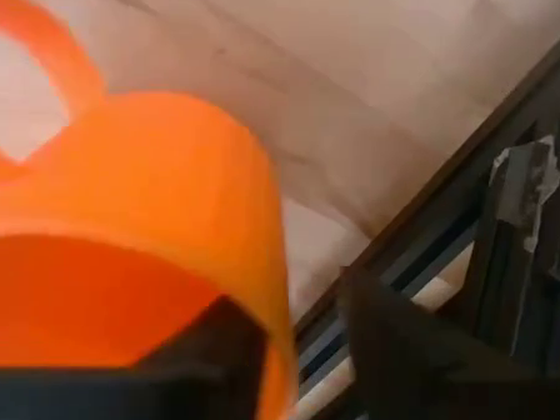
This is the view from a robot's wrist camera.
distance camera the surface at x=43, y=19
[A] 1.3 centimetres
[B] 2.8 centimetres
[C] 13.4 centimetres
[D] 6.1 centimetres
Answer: C
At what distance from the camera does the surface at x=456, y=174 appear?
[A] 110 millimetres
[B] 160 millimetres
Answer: B
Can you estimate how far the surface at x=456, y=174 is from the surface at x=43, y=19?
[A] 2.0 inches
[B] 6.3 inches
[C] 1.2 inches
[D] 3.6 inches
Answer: B
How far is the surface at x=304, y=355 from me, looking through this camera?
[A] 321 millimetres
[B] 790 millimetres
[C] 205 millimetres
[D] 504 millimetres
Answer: C
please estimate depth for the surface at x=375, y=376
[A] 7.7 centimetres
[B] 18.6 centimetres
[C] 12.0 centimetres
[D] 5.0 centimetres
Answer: A
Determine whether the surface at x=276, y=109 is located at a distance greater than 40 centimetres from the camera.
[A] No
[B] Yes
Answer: A
